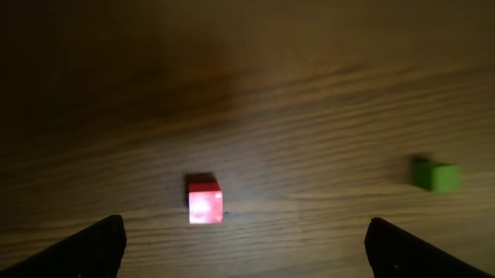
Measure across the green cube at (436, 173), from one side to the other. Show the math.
Physical size ≈ 2.8 cm
Edges: (433, 191), (438, 163)
Apparent size = √((438 - 433)² + (191 - 163)²) = 28 px
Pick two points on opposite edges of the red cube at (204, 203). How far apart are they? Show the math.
Physical size ≈ 2.6 cm
Edges: (189, 203), (222, 203)
Apparent size = 222 - 189 = 33 px
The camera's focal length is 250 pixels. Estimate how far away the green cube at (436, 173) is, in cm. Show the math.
Distance from the camera = focal length × physical size / apparent size = 250 × 2.8 / 28 = 25.0 cm
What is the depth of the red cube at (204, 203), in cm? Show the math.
Distance from the camera = focal length × physical size / apparent size = 250 × 2.6 / 33 = 19.7 cm
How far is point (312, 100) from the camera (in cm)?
24.0
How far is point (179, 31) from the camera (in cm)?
21.1
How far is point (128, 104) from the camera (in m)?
0.21
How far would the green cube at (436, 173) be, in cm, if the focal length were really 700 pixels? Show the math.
Distance from the camera = focal length × physical size / apparent size = 700 × 2.8 / 28 = 70.0 cm
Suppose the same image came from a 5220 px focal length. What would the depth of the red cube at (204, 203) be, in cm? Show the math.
Distance from the camera = focal length × physical size / apparent size = 5220 × 2.6 / 33 = 411.3 cm
